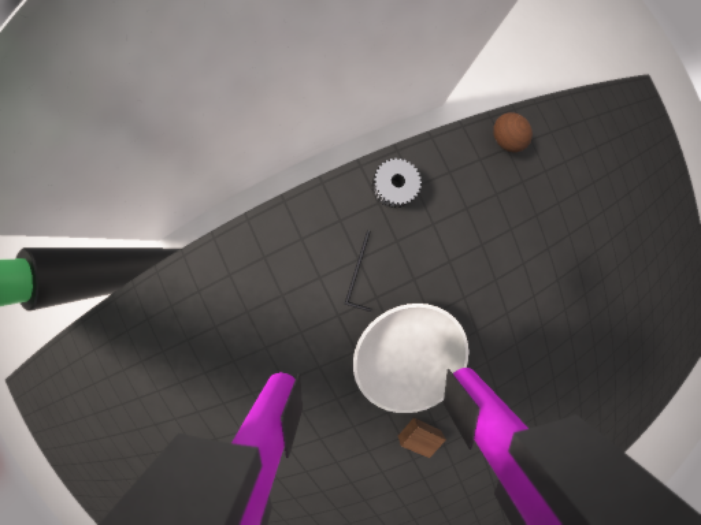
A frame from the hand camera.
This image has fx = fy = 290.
Input: Figure out whether the bowl at [410, 357] lies left or right of the hand.
Output: right
Input: Would the gripper have to move left or right to meet the ball at [512, 131]?
Output: right
Input: What is the remaining forward travel for the fingers to reach the ball at [512, 131]? A rough figure will do.
Output: approx. 4 inches
Input: Between the hex key at [355, 275] and the gear at [401, 177], which lies closer to the gripper fingers?
Output: the hex key
Input: The block at [421, 438] within 10 inches of the fingers' ends?
Output: yes
